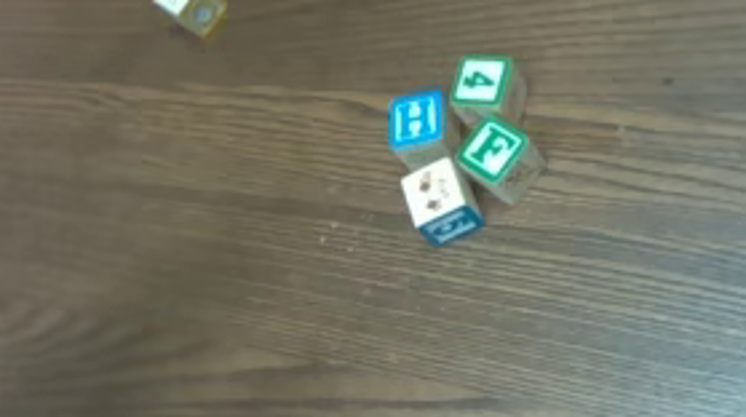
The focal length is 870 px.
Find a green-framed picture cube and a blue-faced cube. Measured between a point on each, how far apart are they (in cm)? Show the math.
Green-framed picture cube: pixel (487, 94), depth: about 45.4 cm
Blue-faced cube: pixel (445, 212), depth: about 44.2 cm
Gap in the image plane: about 6.6 cm
Depth gap = 45.4 - 44.2 = 1.2 cm
Straight-line distance = sqrt(gap in the image plane^2 + depth gap^2) = sqrt(6.6^2 + 1.2^2) = 6.7 cm
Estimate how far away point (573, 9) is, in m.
0.489
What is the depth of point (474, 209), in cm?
44.8
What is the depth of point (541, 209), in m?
0.456
